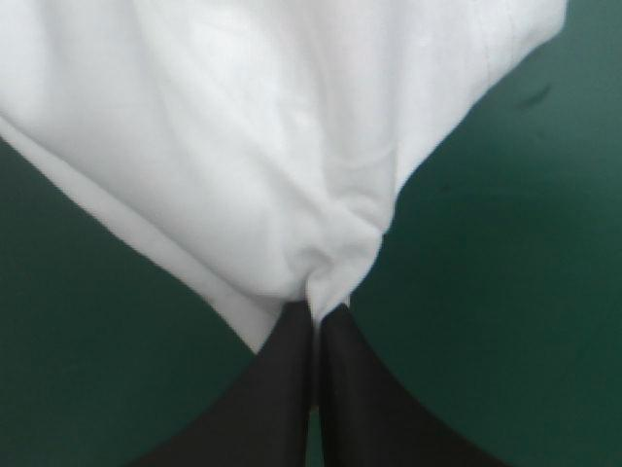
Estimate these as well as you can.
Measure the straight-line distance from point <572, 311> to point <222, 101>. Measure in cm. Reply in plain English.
Around 11.3 centimeters.
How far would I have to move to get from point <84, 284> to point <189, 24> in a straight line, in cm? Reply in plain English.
That's roughly 9.9 centimeters.
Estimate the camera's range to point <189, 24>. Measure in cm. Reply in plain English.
Maybe 11.9 centimeters.
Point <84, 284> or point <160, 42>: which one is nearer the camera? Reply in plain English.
Should be point <160, 42>.
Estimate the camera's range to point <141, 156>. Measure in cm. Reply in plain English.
Estimated at 12.9 centimeters.
